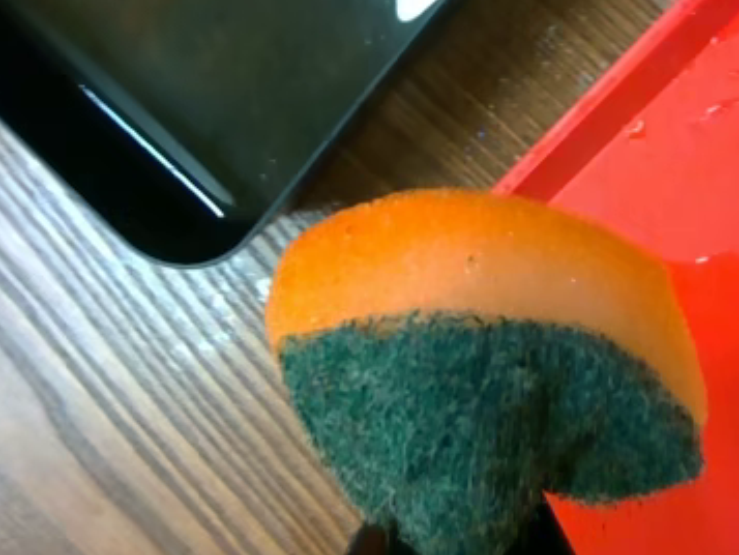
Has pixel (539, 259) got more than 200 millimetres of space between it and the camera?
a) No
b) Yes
a)
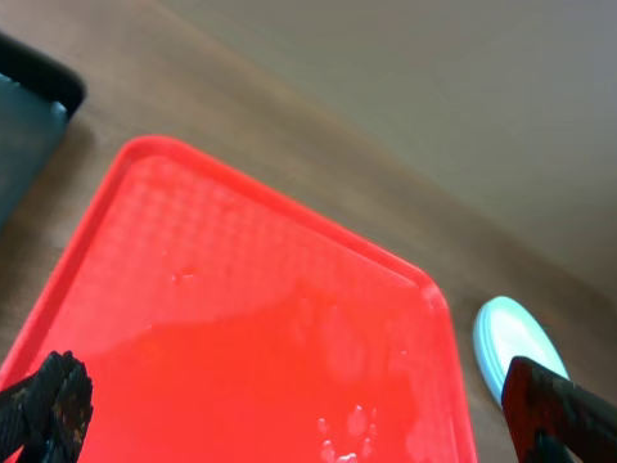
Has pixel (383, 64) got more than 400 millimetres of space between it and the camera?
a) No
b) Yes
b)
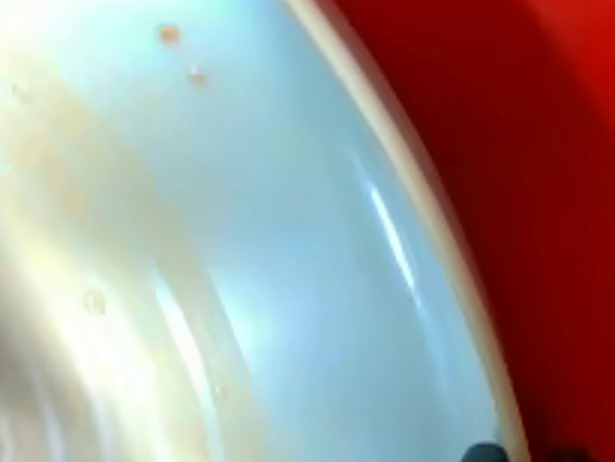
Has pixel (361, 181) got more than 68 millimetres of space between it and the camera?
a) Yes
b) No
a)
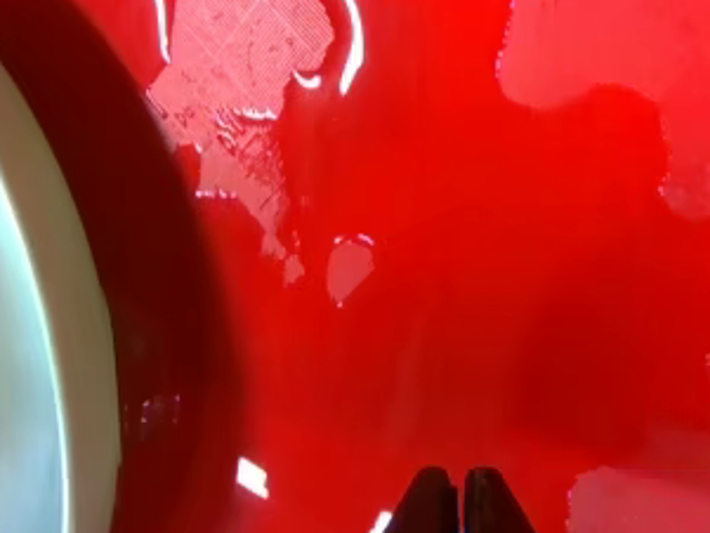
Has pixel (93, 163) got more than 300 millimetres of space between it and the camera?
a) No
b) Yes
a)
